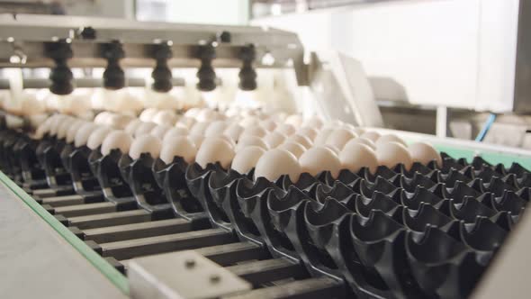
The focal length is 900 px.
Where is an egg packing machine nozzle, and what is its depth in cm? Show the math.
Pixel: (60, 67)
Edges: (58, 40), (63, 94)
Apparent span = sqrt((63 - 58)^2 + (94 - 40)^2) = 54 px
Physical span: about 7.4 cm
Distance = focal length * physical span / apparent span = 900 * 7.4 / 54 = 123.3 cm
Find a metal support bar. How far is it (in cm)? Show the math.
Pixel: (166, 243)
Edges: (103, 252), (233, 236)
Apparent span = sqrt((233 - 103)^2 + (252 - 236)^2) = 131 px
Physical span: about 12.9 cm
Distance = focal length * physical span / apparent span = 900 * 12.9 / 131 = 88.6 cm
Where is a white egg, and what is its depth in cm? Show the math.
Pixel: (277, 165)
Edges: (256, 165), (300, 166)
Apparent span = sqrt((300 - 256)^2 + (166 - 165)^2) = 44 px
Physical span: about 4.6 cm
Distance = focal length * physical span / apparent span = 900 * 4.6 / 44 = 94.1 cm
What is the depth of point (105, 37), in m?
1.302
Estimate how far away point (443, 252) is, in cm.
71.9
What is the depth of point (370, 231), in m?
0.764
